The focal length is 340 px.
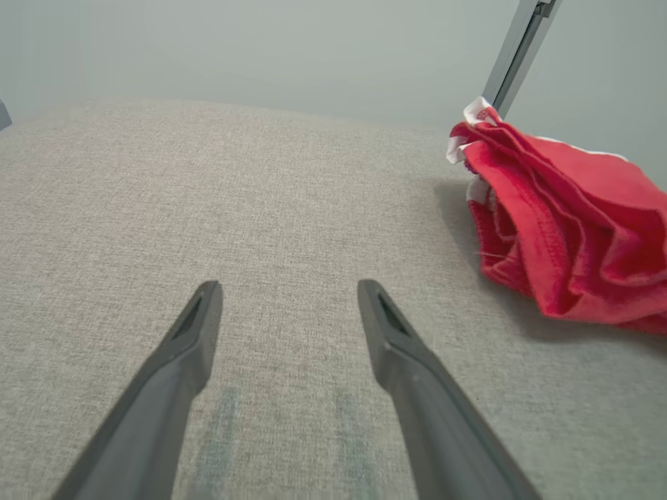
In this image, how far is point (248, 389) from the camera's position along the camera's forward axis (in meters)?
0.137

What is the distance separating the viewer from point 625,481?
13.7 centimetres

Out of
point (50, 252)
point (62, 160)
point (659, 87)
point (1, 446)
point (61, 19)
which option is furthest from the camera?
point (659, 87)

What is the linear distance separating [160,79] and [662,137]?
0.988m

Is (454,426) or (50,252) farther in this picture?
(50,252)

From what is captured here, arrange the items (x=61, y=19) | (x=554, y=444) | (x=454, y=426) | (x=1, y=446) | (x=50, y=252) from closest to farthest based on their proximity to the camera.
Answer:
(x=454, y=426) → (x=1, y=446) → (x=554, y=444) → (x=50, y=252) → (x=61, y=19)

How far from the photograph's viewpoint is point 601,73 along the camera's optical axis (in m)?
0.656

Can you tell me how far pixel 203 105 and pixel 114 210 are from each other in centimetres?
22.1

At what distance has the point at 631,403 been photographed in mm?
161

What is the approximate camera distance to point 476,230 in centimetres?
23.1

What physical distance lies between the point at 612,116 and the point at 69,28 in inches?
39.98

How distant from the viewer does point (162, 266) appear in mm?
176

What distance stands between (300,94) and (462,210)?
19.51 inches

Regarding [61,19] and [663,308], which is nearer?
[663,308]

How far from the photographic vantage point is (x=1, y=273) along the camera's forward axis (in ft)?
0.518

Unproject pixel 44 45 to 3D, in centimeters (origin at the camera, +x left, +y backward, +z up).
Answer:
(52.0, -55.8, 37.3)

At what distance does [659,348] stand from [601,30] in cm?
66.6

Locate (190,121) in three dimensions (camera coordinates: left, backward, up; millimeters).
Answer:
(142, -330, 128)

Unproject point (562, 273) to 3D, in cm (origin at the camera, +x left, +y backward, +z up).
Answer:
(-10.5, -16.5, -1.1)

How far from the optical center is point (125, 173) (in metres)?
0.239

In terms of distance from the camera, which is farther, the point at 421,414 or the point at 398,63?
the point at 398,63

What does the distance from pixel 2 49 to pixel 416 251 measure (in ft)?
2.725

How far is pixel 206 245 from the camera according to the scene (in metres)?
0.192
